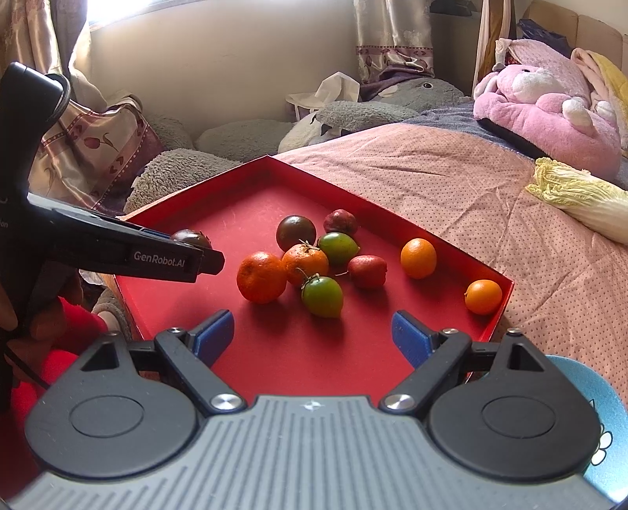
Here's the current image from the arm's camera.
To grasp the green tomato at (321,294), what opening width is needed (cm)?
3.2
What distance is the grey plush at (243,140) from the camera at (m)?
1.027
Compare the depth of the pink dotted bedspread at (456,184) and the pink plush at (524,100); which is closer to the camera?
pink dotted bedspread
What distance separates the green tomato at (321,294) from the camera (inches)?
8.5
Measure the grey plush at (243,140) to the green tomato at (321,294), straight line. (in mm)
958
